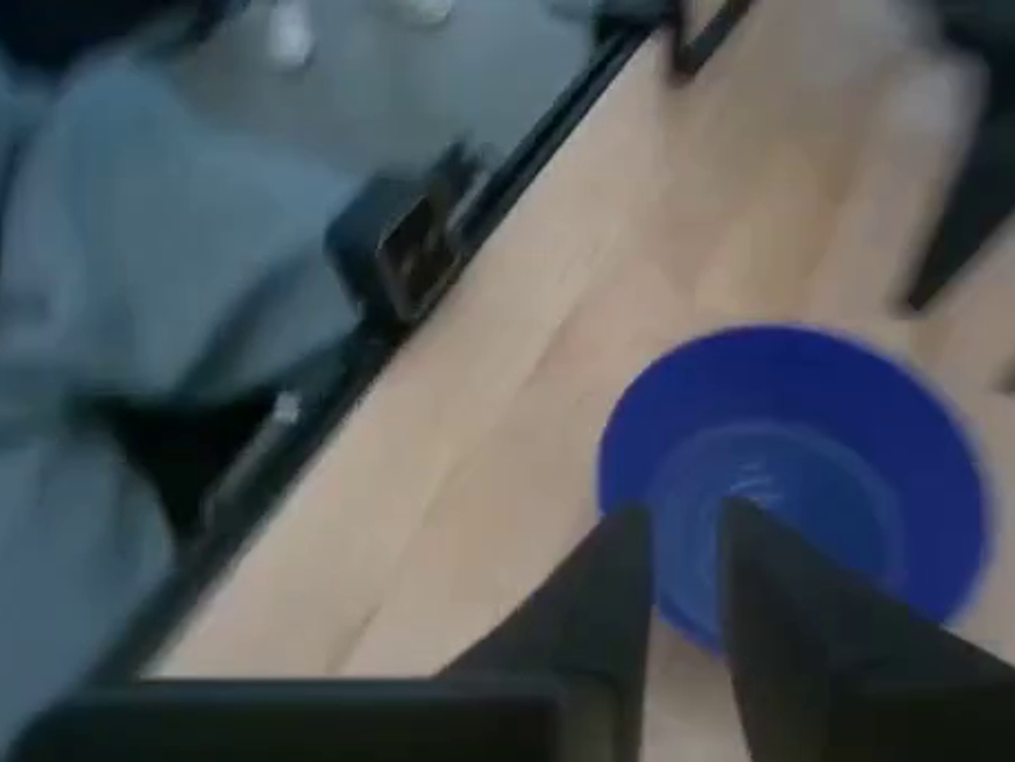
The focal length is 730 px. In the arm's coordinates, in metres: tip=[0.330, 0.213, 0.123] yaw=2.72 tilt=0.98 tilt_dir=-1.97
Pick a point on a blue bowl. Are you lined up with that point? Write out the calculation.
Blue bowl: at (774, 418)
Going straight down, the gripper lands at: (662, 731)
Error right in the image ~ 0.047 m
Error up in the image ~ 0.111 m
Image right, in the arm's axes = (cos(yaw), sin(yaw)) = (cos(2.72), sin(2.72)) = (-0.912, 0.409)
Image up, in the arm's axes = (-sin(yaw), cos(yaw)) = (-0.409, -0.912)
Move = error right * image right + error up * image up = 0.047 * (-0.912, 0.409) + 0.111 * (-0.409, -0.912) = (-0.088, -0.082) m
Target = tip + move = (0.330, 0.213) + (-0.088, -0.082) = (0.242, 0.131) m
Length of the move = sqrt((-0.088)**2 + (-0.082)**2) = 0.120 m
Lined up (within 0.02 m)? 0.120 >= 0.02, so no
